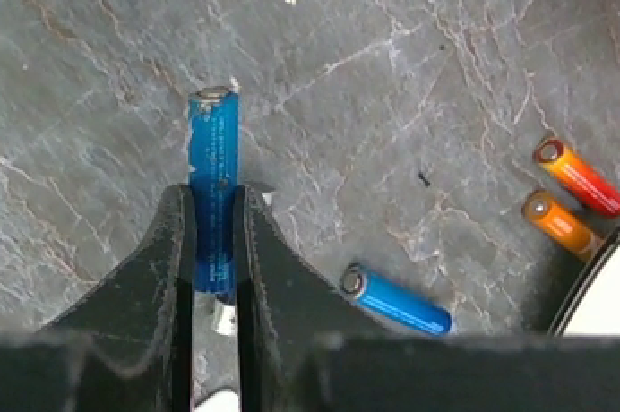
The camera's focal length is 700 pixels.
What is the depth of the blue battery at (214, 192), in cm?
14.8
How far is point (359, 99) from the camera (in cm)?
19.7
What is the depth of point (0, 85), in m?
0.158
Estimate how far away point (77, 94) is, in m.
0.165
